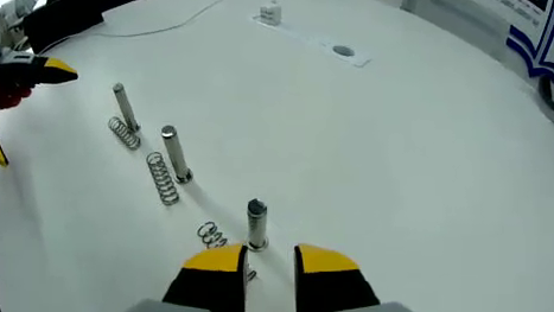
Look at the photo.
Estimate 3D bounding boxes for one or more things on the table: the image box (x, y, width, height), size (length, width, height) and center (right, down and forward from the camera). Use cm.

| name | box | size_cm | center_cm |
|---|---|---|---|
| metal pin | [247, 198, 21, 53] | [1.2, 0.9, 5.9] | [-1.3, 4.8, 15.6] |
| metal pin | [161, 126, 31, 58] | [1.3, 1.0, 5.7] | [-7.9, 0.3, 18.8] |

